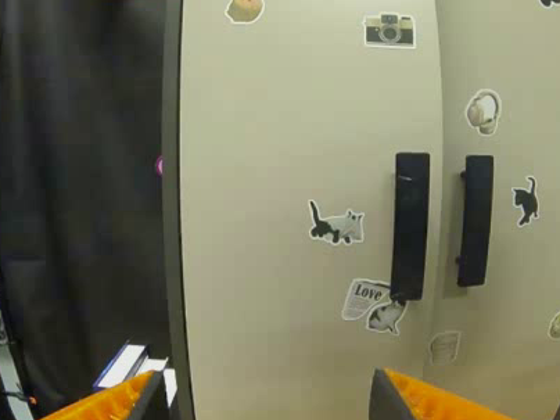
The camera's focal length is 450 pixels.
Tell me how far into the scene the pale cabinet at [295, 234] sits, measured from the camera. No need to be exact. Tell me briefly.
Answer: Roughly 412 mm from the viewpoint.
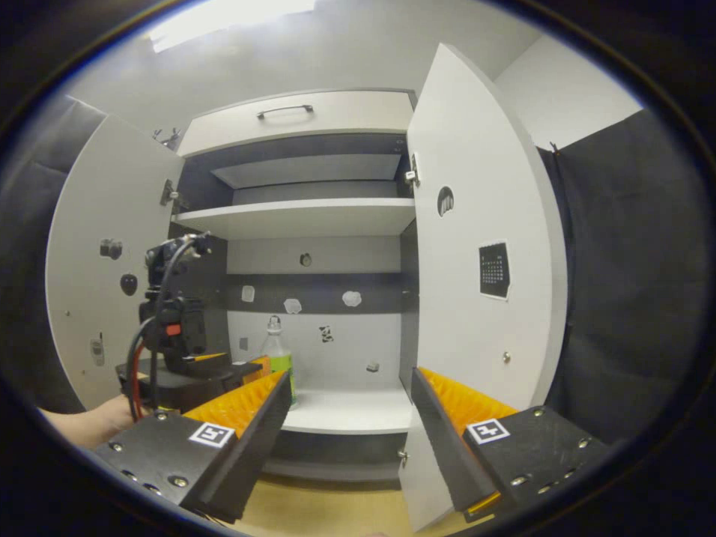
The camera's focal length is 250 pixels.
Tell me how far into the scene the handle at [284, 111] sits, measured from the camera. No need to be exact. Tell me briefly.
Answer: Roughly 376 mm from the viewpoint.
